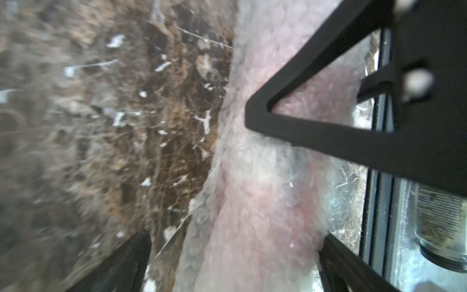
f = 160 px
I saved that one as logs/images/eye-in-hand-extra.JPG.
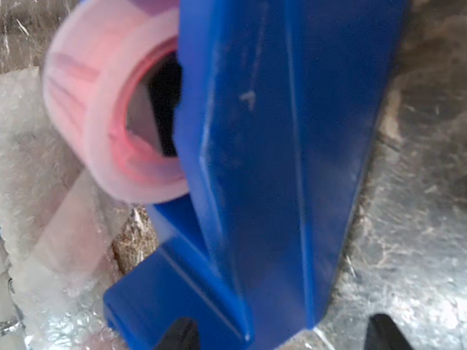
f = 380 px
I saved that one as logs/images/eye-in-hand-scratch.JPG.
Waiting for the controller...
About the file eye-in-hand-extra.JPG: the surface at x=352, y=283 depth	6.7 cm
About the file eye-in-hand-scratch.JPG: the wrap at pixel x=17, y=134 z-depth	28.2 cm
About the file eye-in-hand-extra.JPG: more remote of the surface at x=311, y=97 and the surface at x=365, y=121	the surface at x=365, y=121
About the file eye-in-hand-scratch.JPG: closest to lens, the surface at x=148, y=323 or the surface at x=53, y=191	the surface at x=148, y=323
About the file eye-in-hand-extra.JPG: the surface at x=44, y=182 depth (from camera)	8.8 cm
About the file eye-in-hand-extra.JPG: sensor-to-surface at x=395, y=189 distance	20.0 cm
